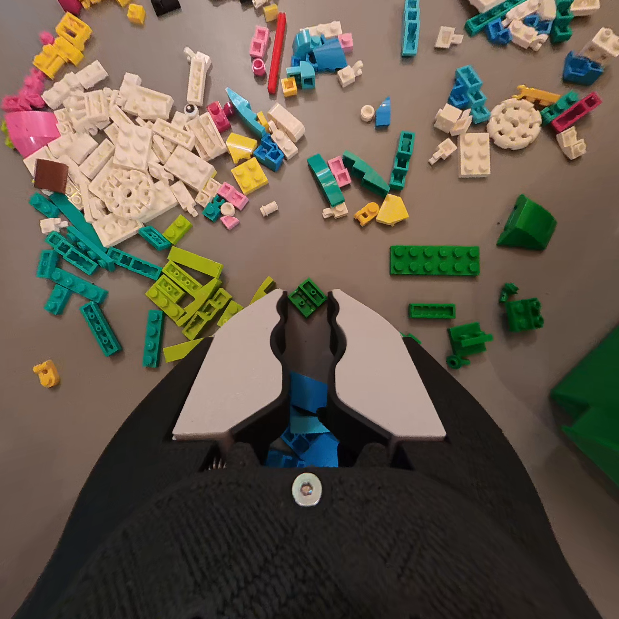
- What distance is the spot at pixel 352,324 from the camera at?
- ~10.1cm
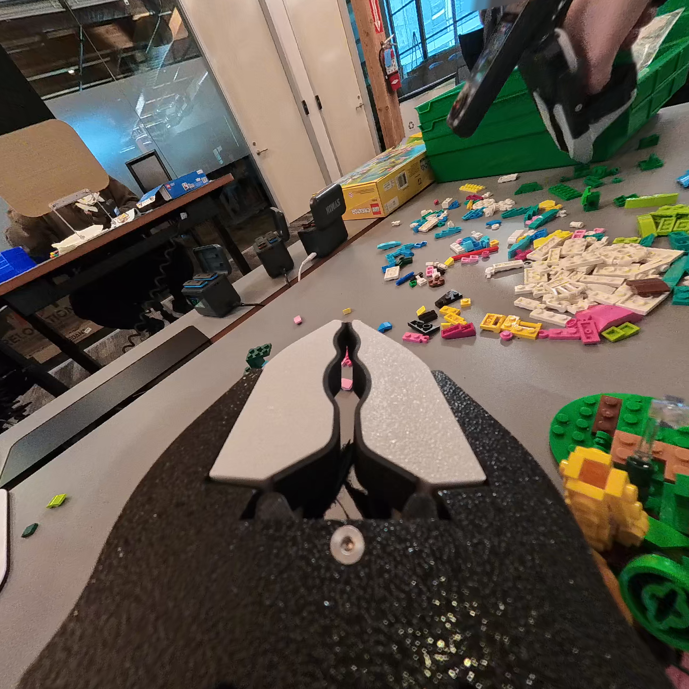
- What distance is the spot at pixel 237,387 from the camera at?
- ~8.9cm
